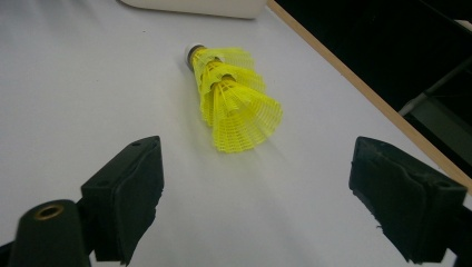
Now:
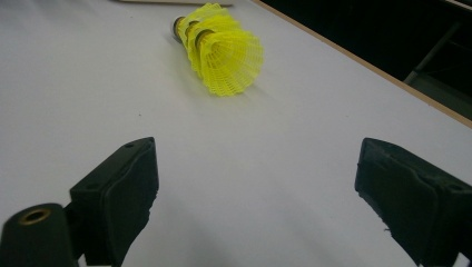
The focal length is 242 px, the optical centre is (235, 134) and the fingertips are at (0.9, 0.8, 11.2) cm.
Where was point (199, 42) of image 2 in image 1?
[215, 87]
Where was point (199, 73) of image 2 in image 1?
[209, 123]
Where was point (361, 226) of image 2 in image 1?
out of view
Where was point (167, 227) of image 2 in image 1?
out of view
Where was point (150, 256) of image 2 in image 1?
out of view
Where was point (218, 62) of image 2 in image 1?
[231, 113]
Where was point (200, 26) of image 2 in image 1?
[221, 68]
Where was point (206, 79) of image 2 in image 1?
[215, 132]
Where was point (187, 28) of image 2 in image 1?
[205, 63]
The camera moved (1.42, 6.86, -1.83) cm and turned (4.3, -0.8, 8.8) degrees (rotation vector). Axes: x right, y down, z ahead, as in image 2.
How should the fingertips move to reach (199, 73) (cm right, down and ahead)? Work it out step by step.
In image 1: (209, 123)
Lens distortion: small
Without the rotation = (209, 123) rotated by (-4.3, 0.8, -8.8) degrees = (212, 145)
Shift in y = 145 - 73 = 72 px
Pixels from centre = 145 - 134 = 11 px
Depth = (focal length * move down - pixels from centre * move ahead) / shift = (242 * 6.86 - 11 * (-1.83)) / 72 = (1660.12 - (-20.13)) / 72 = 1680.25 / 72 = 23.3 cm
Right of the camera = (x - centre x) * depth / focal length = (199 - 235) * 23.3 / 242 = -3.5 cm
Down from the camera = (y - centre y) * depth / focal length = (73 - 134) * 23.3 / 242 = -5.9 cm
From the fingertips = (right, down, depth) - fingertips = (-3.5, -5.9, 23.3) - (0.9, 0.8, 11.2) = (-4.4, -6.7, 12.1) cm
Between the fingers? no
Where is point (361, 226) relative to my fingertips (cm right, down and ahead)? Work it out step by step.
In image 1: out of view, so can't triangulate
Depth: about 16.9 cm
Right of the camera = (x - centre x) * depth / focal length = (361 - 235) * 16.9 / 242 = 8.8 cm
Down from the camera = (y - centre y) * depth / focal length = (226 - 134) * 16.9 / 242 = 6.4 cm
From the fingertips = (right, down, depth) - fingertips = (8.8, 6.4, 16.9) - (0.9, 0.8, 11.2) = (7.9, 5.6, 5.7) cm
Between the fingers? no
